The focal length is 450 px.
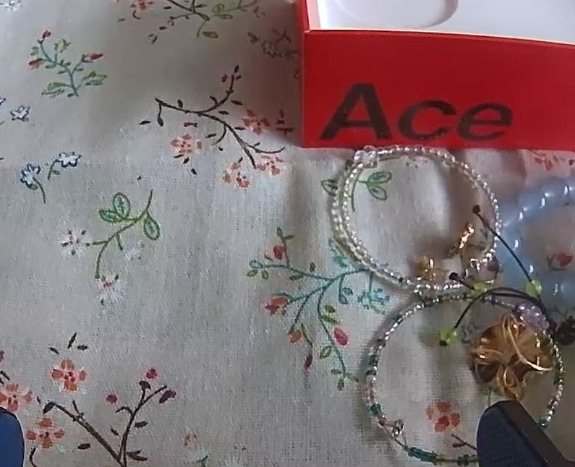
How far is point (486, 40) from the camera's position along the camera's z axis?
0.152m

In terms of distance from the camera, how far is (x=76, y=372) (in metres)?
0.150

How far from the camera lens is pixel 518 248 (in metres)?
0.181

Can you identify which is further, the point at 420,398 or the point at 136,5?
the point at 136,5

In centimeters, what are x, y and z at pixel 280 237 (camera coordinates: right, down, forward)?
(-0.2, 0.1, 18.0)

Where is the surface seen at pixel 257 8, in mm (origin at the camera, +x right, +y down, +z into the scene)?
(-13, -106, 234)

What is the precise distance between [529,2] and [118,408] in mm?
220

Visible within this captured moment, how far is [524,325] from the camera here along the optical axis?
162 mm

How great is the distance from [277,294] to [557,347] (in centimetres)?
9.7

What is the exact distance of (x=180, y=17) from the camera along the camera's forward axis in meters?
0.233

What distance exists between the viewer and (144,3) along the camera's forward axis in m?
0.238

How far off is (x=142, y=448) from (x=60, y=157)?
11.1 cm

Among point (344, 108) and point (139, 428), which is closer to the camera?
point (139, 428)

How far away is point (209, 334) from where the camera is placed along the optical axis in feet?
0.525

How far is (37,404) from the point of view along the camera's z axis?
143mm

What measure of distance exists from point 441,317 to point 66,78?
0.180 metres

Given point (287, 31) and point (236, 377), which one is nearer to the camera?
point (236, 377)

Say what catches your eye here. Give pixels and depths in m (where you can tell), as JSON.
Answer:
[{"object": "floral-print bedspread", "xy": [49, 221], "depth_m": 0.174}, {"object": "clear seed-bead bracelet", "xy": [417, 213]}]
